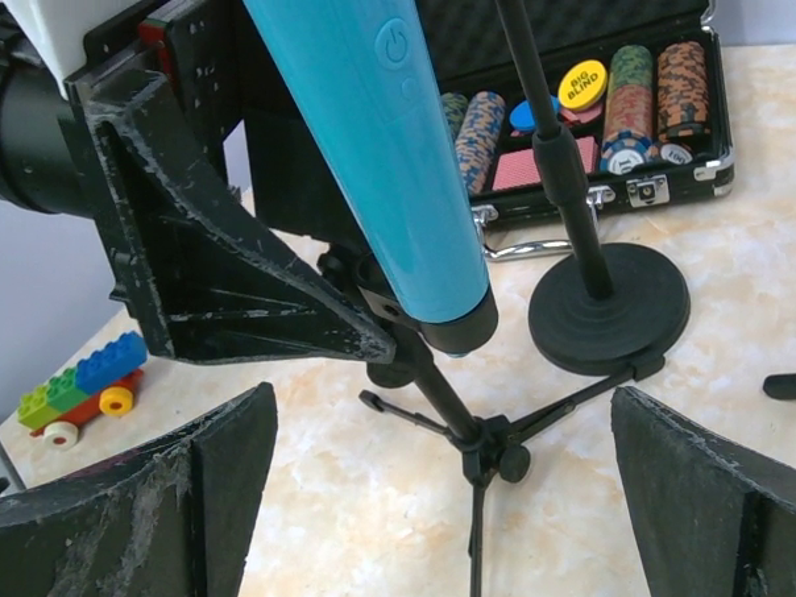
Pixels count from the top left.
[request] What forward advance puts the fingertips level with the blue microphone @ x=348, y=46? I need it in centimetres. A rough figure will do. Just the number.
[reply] 4
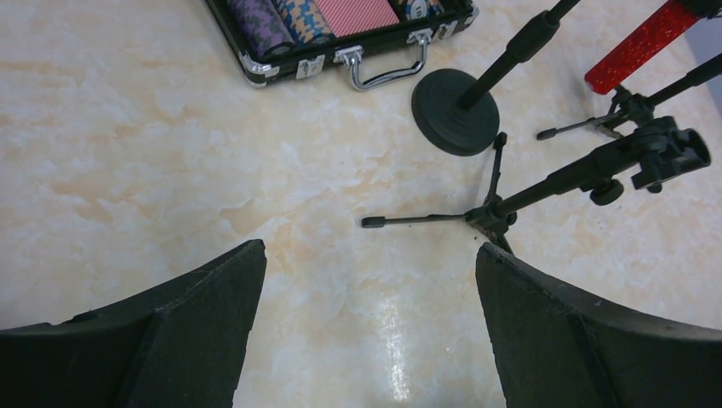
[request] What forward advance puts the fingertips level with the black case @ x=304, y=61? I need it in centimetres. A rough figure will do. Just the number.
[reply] 24
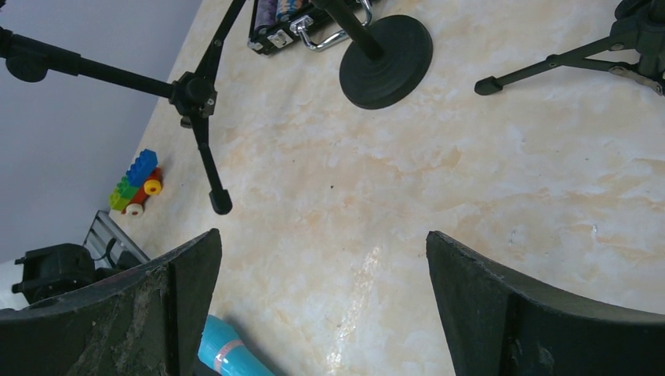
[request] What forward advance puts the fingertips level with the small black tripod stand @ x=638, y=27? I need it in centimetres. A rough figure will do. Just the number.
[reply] 11
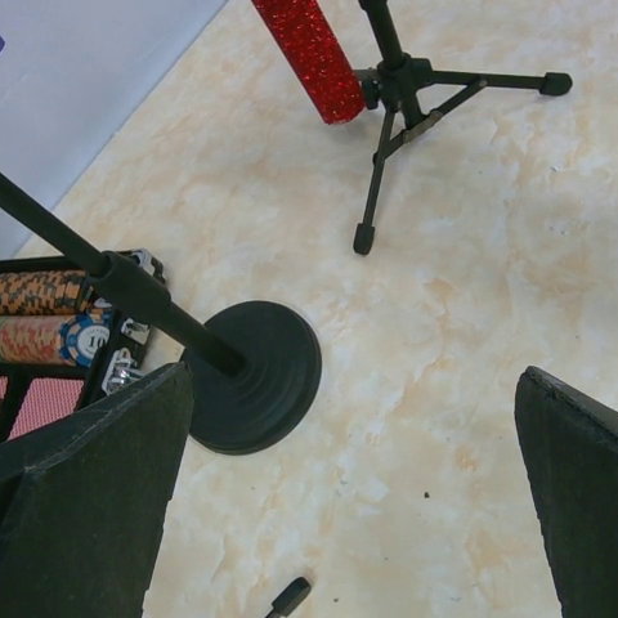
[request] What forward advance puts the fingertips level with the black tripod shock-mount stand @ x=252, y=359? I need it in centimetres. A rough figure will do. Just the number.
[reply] 13
